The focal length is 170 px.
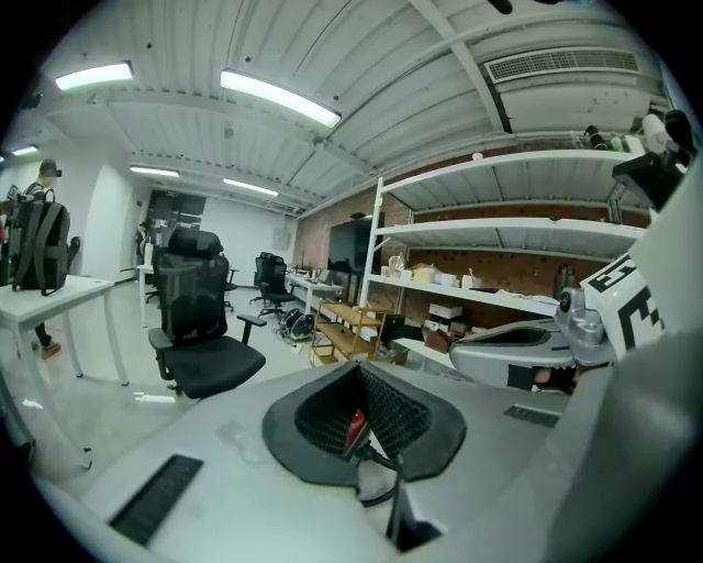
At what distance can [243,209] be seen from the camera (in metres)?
4.045

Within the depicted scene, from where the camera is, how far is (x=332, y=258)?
2.489 meters

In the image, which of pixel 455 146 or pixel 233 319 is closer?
pixel 455 146

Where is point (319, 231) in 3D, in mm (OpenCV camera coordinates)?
(-891, -1197, 3891)

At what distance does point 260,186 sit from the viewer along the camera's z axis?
121.28 inches

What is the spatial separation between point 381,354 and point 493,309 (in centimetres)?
105.9

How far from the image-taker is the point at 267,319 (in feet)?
8.491

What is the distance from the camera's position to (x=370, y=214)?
8.276 ft

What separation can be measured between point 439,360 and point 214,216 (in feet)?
18.552

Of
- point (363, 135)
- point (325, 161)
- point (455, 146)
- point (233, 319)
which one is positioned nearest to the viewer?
point (455, 146)

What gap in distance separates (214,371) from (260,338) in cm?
143.3

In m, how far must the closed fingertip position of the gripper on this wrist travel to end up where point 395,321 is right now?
1.382

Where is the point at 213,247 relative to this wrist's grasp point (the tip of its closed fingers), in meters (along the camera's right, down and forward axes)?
(-0.957, -0.272, 0.789)

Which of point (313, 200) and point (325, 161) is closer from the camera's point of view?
point (325, 161)

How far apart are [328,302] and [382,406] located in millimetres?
1623

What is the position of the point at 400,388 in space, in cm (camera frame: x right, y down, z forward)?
(2.0, 4.9, 6.6)

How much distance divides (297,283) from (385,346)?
187.3 centimetres

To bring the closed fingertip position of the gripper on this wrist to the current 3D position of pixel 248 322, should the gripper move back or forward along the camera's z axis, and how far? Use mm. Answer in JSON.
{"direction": "forward", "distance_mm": 829}

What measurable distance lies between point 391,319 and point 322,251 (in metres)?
2.674

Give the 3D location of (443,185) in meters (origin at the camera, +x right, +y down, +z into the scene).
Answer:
(0.717, -0.783, 1.161)

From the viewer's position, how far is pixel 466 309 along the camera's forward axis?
4.476 feet

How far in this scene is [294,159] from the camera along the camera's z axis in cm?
249.6

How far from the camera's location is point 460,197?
50.24 inches

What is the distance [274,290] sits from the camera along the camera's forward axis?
281.0cm

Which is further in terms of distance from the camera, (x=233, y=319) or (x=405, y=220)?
(x=233, y=319)

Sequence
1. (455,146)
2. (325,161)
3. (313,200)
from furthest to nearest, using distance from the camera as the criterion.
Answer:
(313,200), (325,161), (455,146)

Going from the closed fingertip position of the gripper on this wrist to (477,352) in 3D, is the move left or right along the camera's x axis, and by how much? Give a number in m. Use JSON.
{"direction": "right", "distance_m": 0.092}
